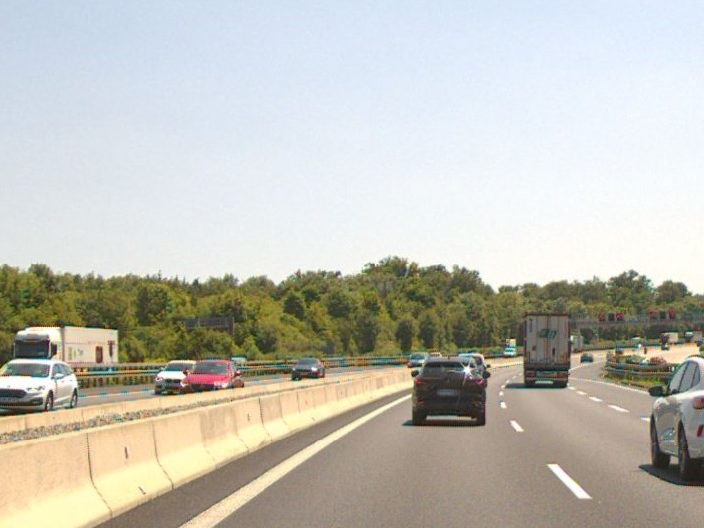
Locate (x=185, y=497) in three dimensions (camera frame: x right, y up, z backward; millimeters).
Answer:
(-1849, -2487, -17973)

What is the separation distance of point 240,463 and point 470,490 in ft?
17.9

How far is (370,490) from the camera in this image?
18.9 meters

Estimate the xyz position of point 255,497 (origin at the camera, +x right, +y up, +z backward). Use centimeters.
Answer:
(-108, -249, -1795)

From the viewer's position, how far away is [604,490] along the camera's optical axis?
19168 mm

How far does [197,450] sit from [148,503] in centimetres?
452

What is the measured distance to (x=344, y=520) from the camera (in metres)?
15.4

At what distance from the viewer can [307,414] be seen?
3704cm

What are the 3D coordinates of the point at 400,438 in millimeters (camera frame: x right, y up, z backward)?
(958, -3295, -31710)

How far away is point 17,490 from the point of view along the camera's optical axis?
1269 cm

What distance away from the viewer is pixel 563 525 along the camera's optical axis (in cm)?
1491

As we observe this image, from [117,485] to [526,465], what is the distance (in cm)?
910

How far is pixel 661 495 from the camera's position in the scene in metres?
18.4

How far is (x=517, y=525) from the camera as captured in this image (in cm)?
1499

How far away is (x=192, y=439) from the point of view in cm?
2137
